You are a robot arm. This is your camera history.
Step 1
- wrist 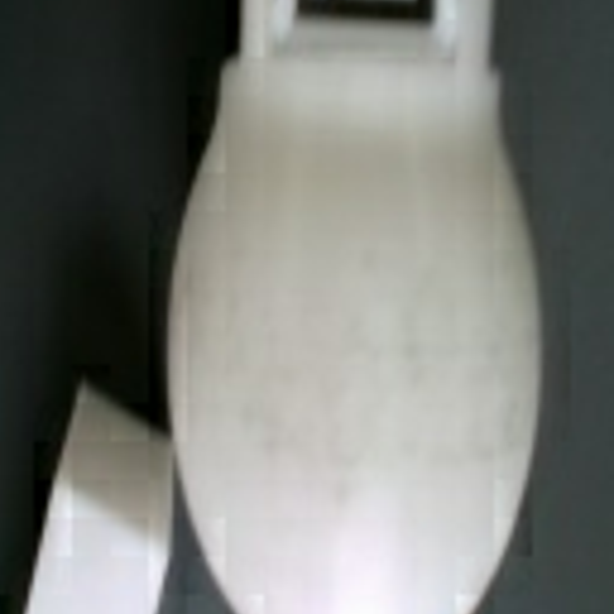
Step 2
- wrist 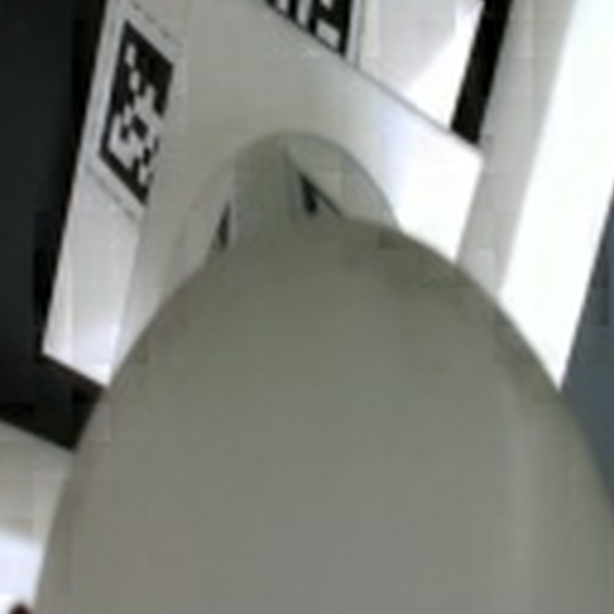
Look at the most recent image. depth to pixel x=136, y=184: 6.9 inches
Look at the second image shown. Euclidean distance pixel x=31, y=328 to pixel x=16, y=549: 1.4 inches
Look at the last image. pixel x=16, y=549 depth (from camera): 6.8 inches
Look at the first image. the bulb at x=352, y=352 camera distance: 4.0 inches
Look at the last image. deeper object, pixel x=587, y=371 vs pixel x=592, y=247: Pixel x=587, y=371
